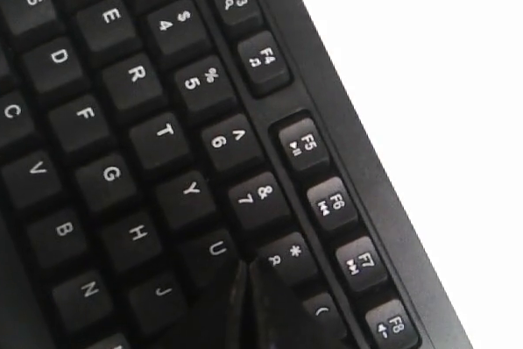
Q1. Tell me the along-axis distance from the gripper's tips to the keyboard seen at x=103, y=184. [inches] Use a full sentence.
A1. Along the tool axis, the keyboard seen at x=103, y=184 sits beyond the tool tip by 0.7 in.

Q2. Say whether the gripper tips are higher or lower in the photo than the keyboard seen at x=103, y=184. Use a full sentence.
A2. In the photo, the gripper tips appear lower than the keyboard seen at x=103, y=184.

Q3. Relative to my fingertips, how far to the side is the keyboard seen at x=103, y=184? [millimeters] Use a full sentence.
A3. Measured left/right from the fingertips, the keyboard seen at x=103, y=184 sits 41 mm to the left.

